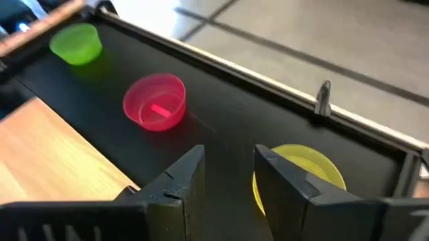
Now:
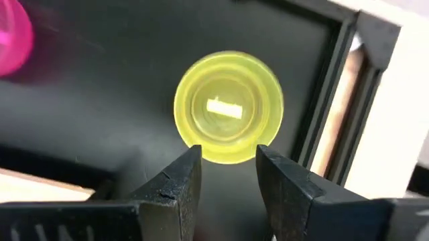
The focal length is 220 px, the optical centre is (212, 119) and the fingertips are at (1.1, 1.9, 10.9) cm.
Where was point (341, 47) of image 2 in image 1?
[408, 175]
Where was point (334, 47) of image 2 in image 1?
[400, 174]
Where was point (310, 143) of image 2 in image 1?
out of view
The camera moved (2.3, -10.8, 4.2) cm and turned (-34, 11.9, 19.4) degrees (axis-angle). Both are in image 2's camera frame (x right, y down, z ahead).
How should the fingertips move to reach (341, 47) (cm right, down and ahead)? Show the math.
Same point in image 1: (408, 175)
Lens distortion: small
Corrected for the turn = (408, 175) rotated by (34, -11.9, -19.4) degrees = (339, -17)
Disparity in y = -17 - 47 = -64 px
Pixels from centre = -17 - 119 = -136 px
Depth = (focal length × move down - pixels from centre × move ahead) / disparity = (220 × (-10.8) - (-136) × 4.2) / (-64) = (-2376 - (-571.2)) / (-64) = -1804.8 / (-64) = 28.2 cm
Right of the camera ≈ 16.8 cm
Down from the camera ≈ -9.4 cm
Offset = (right, down, depth) - fingertips = (16.8, -9.4, 28.2) - (1.1, 1.9, 10.9) = (15.7, -11.3, 17.3) cm
If I closed now, would that point be between the fingertips? no
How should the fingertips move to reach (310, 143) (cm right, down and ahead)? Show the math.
Same point in image 1: out of view, so can't triangulate
Estimated depth ≈ 28.7 cm
Right of the camera ≈ 13.0 cm
Down from the camera ≈ 3.1 cm
Offset = (right, down, depth) - fingertips = (13.0, 3.1, 28.7) - (1.1, 1.9, 10.9) = (11.9, 1.2, 17.8) cm
If I closed now, would that point be between the fingertips? no
